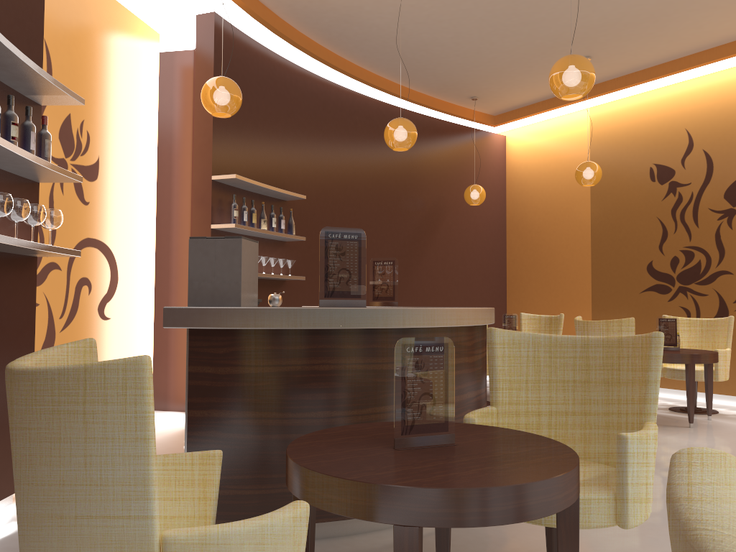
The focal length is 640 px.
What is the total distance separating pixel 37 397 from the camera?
48.5 inches

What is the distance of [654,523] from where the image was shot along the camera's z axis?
10.7 ft

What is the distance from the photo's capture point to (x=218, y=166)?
5884 mm

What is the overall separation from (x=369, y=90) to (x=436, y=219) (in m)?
2.04

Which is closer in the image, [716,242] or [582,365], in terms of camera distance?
[582,365]

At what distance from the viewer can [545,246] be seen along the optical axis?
30.9 feet

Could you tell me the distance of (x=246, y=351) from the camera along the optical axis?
2.98 metres

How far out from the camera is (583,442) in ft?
8.90

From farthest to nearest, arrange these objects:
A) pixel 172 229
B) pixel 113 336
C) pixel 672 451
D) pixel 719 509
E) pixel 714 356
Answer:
pixel 172 229
pixel 714 356
pixel 113 336
pixel 672 451
pixel 719 509

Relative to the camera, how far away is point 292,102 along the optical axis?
7058 millimetres

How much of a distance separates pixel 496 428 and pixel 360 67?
6.30 meters

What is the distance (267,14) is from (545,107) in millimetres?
4423

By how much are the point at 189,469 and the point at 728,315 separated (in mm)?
7174

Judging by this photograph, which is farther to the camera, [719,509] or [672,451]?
[672,451]

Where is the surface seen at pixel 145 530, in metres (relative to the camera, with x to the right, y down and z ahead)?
(-0.42, 0.48, 1.20)

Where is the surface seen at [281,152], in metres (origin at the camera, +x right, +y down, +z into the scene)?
(-0.93, -1.34, 6.87)

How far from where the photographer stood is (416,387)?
1.96m

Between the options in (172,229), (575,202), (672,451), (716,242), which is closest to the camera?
(672,451)

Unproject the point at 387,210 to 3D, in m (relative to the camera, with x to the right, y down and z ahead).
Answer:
(0.26, -0.86, 8.43)

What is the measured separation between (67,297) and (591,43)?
5.89 meters

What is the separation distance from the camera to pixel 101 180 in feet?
17.8

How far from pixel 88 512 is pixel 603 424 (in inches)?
83.0

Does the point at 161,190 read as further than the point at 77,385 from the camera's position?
Yes
